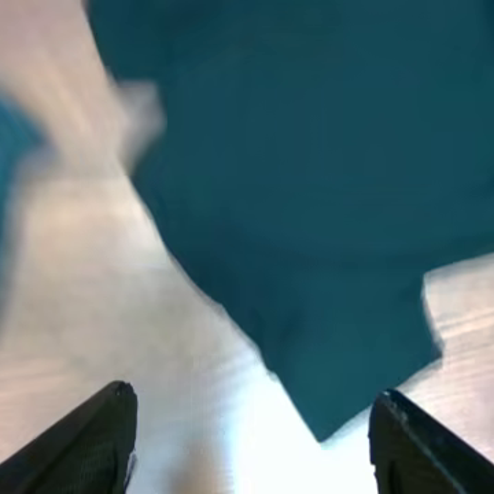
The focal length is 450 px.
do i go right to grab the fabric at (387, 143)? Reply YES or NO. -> YES
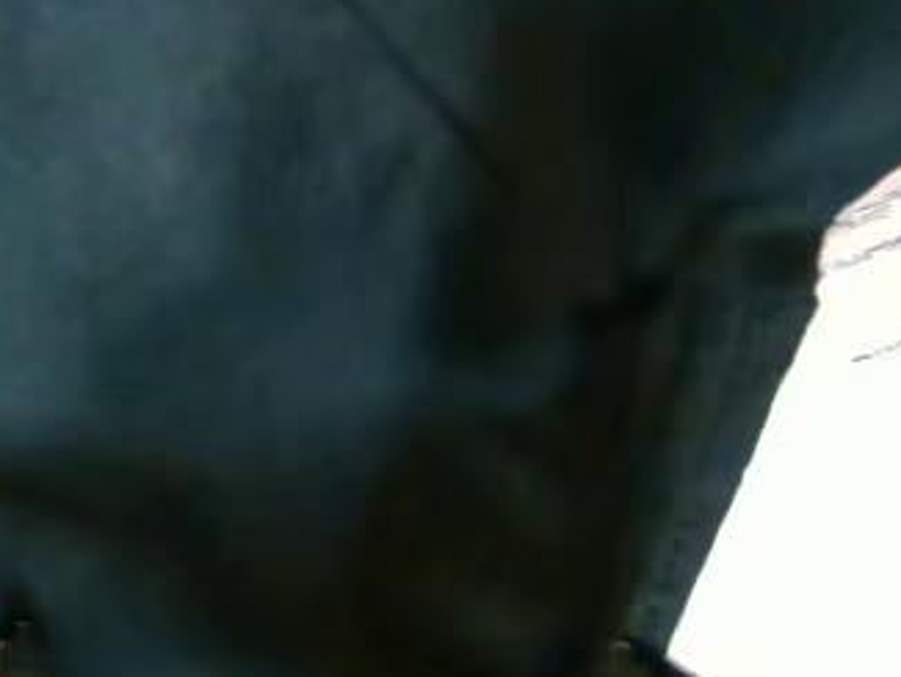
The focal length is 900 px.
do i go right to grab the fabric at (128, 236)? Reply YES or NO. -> NO
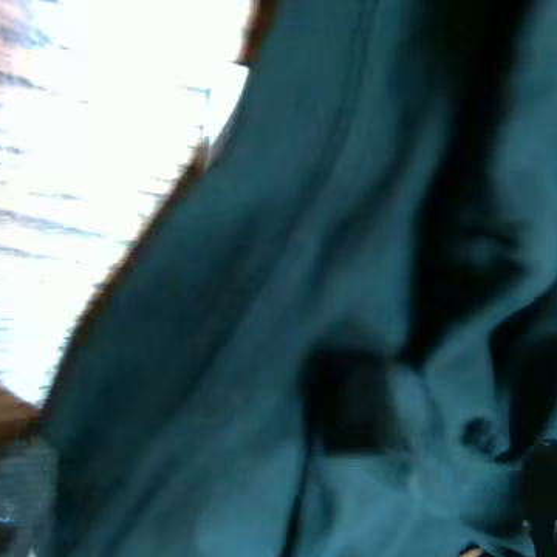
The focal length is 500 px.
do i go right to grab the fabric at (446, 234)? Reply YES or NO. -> YES
